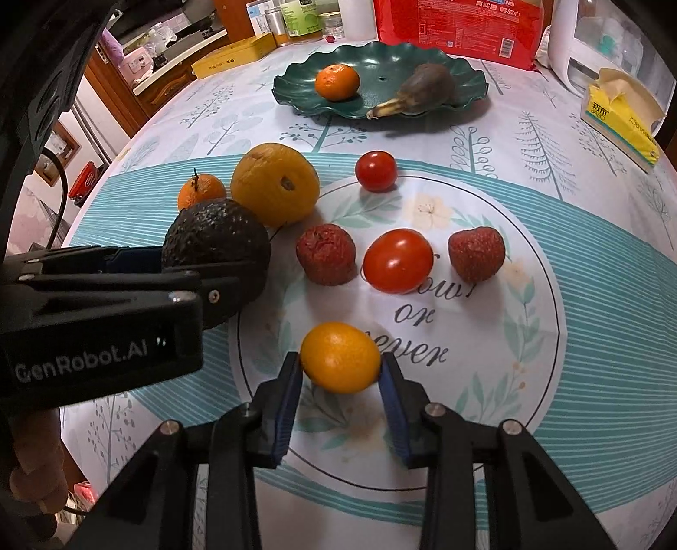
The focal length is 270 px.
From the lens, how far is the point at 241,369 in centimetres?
13.7

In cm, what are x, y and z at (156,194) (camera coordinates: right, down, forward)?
(-20.0, -9.2, 23.3)

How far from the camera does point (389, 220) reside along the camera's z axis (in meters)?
0.16

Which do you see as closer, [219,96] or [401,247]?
[401,247]

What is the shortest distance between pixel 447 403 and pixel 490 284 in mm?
70

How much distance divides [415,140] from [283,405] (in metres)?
0.21

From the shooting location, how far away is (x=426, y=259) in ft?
0.41

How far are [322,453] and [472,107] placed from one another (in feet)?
1.06

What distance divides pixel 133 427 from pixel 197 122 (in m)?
0.37

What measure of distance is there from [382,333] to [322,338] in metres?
0.04

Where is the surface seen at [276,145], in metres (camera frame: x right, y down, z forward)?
(-0.036, -0.077, 0.141)

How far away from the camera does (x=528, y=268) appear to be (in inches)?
5.28

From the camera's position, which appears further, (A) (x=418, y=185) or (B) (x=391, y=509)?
(A) (x=418, y=185)

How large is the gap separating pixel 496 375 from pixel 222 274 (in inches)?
5.73

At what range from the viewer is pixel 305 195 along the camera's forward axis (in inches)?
5.90

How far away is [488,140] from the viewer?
18.8 cm

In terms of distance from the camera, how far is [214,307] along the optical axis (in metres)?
0.12

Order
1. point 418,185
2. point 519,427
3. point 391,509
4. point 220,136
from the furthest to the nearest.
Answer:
1. point 220,136
2. point 418,185
3. point 391,509
4. point 519,427

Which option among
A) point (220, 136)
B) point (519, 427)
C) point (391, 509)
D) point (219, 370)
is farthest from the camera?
point (220, 136)

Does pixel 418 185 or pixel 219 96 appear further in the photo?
pixel 219 96

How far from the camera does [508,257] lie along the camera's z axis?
0.14m

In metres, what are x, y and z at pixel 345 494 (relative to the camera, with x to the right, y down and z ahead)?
(0.004, 0.109, 0.099)

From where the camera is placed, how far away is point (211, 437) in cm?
5.9
